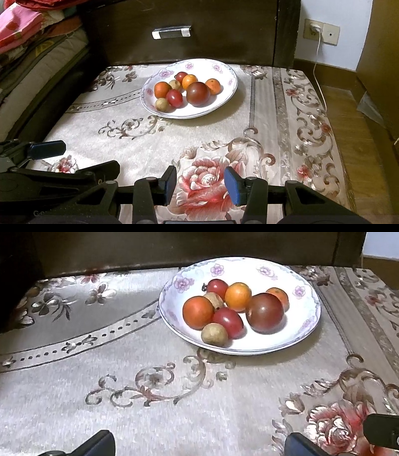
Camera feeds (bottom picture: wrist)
[request] how wide the dark red tomato seen at (x=265, y=312) is? I need it in inches. Answer in a sentence.
[reply] It measures about 1.6 inches.
